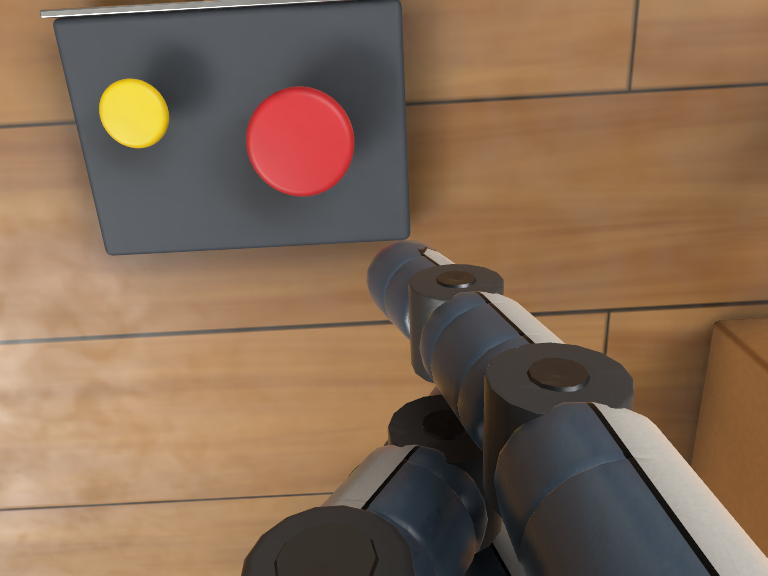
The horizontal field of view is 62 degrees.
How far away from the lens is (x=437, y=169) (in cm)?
38.6

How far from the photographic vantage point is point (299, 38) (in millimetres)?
330

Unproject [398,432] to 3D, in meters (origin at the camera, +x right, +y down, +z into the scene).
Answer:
(0.002, 0.024, 0.105)

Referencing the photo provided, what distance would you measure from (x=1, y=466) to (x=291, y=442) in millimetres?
213

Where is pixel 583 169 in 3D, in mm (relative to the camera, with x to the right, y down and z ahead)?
(121, -72, 387)

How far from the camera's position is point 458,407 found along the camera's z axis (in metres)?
0.088

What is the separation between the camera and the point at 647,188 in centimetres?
39.2

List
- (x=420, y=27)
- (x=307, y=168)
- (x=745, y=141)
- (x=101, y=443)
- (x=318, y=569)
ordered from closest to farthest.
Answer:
(x=318, y=569)
(x=307, y=168)
(x=420, y=27)
(x=745, y=141)
(x=101, y=443)

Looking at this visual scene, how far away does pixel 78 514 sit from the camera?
484 millimetres

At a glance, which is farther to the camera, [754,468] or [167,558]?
[167,558]

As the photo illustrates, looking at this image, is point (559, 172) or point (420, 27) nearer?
point (420, 27)

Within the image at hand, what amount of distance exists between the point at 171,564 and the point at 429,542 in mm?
488

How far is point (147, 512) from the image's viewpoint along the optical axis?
484 millimetres

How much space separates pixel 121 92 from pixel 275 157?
81mm

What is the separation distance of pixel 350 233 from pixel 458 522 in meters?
0.289

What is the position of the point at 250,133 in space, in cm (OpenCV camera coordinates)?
(-6.6, -7.6, 31.6)

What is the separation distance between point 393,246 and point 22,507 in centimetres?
47.9

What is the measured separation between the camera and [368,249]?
0.405m

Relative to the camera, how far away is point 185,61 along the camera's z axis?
0.334m

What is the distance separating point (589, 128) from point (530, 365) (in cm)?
33.2

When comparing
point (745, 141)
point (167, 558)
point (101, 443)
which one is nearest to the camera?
point (745, 141)

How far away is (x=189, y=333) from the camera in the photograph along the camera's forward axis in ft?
1.398
